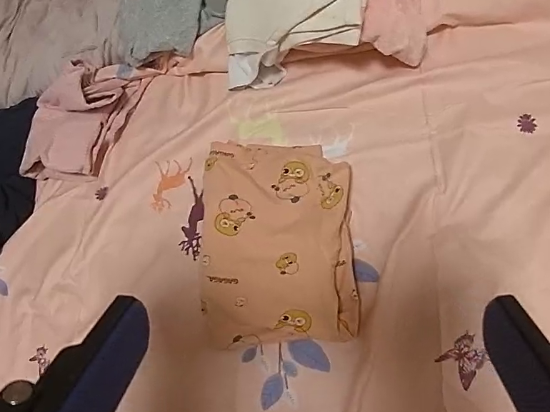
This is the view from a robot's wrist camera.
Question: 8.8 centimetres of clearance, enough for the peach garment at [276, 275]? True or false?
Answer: false

